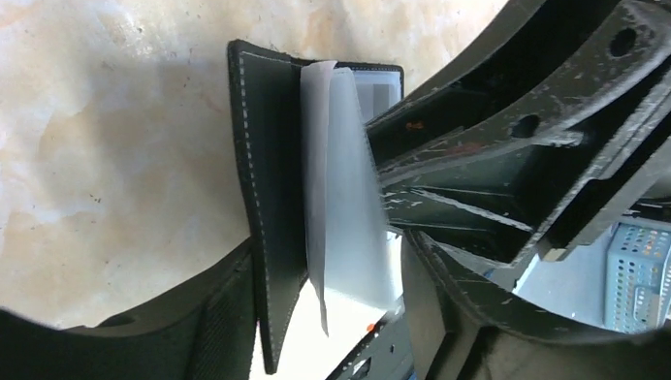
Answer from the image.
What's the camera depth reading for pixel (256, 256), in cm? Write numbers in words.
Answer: twelve centimetres
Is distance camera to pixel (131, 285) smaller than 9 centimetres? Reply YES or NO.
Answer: NO
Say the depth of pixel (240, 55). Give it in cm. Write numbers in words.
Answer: eleven centimetres
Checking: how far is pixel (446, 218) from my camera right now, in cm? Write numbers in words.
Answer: seventeen centimetres
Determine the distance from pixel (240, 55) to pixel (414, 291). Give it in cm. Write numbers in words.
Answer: eight centimetres
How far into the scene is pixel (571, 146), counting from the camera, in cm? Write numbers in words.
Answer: fourteen centimetres
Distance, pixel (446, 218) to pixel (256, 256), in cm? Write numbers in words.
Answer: eight centimetres
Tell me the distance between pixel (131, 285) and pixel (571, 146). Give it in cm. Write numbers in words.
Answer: sixteen centimetres
